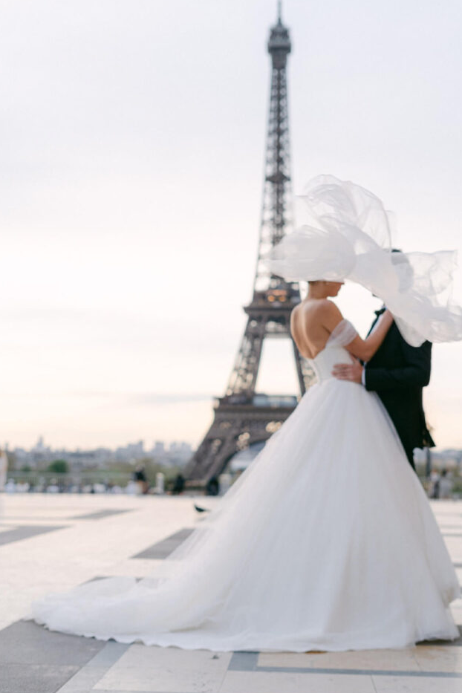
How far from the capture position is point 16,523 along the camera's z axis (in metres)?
10.1

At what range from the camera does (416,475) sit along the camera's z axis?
382 centimetres

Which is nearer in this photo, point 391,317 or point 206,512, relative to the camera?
point 391,317

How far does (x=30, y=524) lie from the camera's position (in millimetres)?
10024

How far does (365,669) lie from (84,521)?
26.5 feet

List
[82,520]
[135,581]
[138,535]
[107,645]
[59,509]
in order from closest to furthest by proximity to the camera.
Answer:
1. [107,645]
2. [135,581]
3. [138,535]
4. [82,520]
5. [59,509]

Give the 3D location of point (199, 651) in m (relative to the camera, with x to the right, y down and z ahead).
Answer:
(-0.13, 1.29, 3.37)

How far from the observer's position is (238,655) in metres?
3.31

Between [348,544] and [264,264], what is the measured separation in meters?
1.40

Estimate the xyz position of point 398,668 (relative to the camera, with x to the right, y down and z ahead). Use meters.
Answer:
(0.66, 1.27, 3.13)

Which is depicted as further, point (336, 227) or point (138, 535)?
point (138, 535)

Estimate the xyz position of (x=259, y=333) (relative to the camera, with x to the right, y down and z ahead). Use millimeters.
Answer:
(1240, -580, 34521)

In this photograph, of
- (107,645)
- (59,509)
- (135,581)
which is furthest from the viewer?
(59,509)

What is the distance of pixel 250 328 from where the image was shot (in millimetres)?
34556

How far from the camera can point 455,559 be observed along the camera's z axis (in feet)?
22.6

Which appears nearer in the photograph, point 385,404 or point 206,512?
point 385,404

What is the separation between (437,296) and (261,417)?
96.2 feet

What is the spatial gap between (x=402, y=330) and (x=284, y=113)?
35872 mm

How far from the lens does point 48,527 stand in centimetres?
951

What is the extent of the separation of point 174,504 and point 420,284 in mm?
12476

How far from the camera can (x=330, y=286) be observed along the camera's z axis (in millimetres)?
3978

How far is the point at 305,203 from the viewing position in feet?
12.9

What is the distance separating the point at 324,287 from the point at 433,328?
572mm
